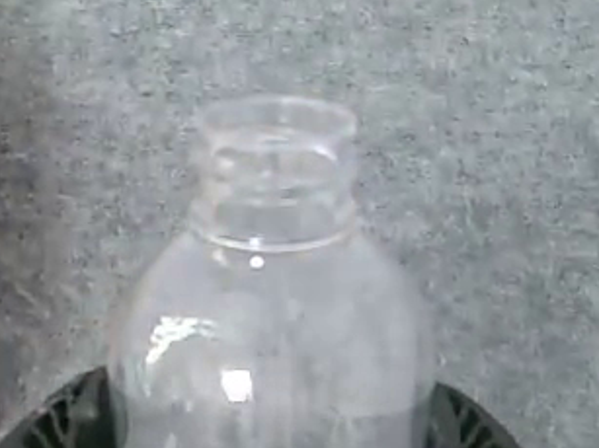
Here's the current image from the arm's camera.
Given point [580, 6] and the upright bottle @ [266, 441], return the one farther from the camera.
point [580, 6]
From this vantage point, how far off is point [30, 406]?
274 millimetres
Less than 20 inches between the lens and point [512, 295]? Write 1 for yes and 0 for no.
1
